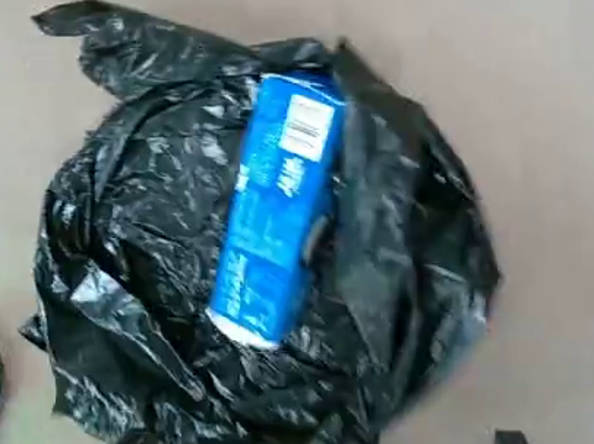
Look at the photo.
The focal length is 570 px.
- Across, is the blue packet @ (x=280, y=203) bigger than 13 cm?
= no
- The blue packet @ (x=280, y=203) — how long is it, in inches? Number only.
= 7.4
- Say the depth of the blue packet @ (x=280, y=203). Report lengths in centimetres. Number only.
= 36.4
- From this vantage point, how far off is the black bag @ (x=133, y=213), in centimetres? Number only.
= 46.4
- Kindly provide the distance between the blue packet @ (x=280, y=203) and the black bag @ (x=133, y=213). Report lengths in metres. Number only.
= 0.168
